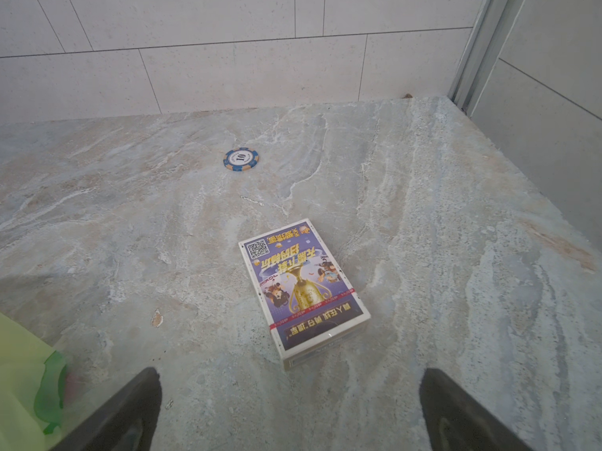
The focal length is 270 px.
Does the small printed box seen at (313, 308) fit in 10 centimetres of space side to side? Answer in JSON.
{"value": true}

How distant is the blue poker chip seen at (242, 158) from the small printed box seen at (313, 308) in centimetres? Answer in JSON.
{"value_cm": 19.9}

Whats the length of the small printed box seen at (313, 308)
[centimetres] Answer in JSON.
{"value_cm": 8.8}

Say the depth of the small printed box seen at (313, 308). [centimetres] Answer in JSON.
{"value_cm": 16.7}

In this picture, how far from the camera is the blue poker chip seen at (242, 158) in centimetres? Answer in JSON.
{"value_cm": 30.8}

